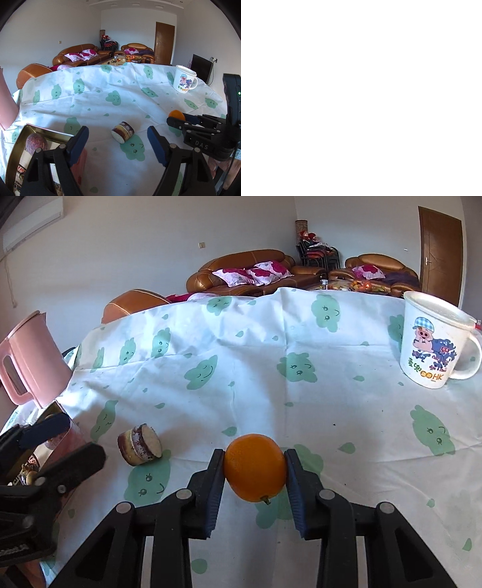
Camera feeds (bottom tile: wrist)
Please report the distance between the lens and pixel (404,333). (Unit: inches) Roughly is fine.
7in

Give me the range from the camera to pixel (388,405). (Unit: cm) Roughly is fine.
17cm

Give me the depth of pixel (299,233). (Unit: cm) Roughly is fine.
314cm

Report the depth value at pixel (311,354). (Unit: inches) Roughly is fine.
10in

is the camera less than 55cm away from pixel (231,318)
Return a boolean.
true

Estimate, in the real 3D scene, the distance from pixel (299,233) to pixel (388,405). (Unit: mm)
4548mm

